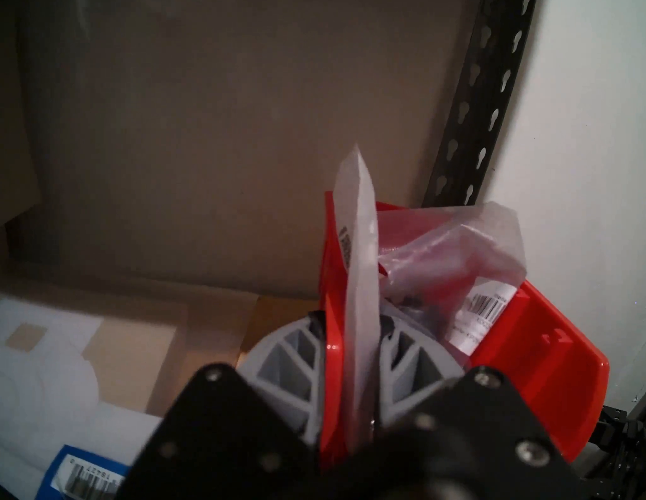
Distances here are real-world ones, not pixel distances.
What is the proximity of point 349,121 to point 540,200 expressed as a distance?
0.865 ft

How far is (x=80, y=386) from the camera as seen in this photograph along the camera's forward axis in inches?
5.54

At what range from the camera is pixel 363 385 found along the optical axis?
0.314 ft

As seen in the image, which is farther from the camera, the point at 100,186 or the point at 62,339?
the point at 100,186

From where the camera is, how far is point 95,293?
212 millimetres

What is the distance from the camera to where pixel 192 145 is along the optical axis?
283 millimetres

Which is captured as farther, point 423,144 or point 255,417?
point 423,144

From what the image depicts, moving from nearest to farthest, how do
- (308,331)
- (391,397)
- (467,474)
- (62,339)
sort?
(467,474) < (391,397) < (308,331) < (62,339)

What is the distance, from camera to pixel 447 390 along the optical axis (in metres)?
0.073

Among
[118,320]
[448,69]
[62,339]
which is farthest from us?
[448,69]

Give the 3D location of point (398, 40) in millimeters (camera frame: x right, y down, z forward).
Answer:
(68, -194, 257)

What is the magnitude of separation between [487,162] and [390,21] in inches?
6.26

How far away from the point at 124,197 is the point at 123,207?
0.011 m

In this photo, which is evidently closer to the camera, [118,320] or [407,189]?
[118,320]

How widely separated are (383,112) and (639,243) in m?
0.501

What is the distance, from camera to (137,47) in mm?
239

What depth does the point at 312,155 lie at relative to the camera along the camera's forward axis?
0.978 ft

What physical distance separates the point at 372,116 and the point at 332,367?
257mm

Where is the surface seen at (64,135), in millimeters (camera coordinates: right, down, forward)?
(-250, -106, 262)

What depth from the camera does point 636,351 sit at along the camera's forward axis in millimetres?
540

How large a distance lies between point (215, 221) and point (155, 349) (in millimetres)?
161

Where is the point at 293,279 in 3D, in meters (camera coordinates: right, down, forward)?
(-0.034, 0.034, 0.351)

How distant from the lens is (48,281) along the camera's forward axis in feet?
0.686
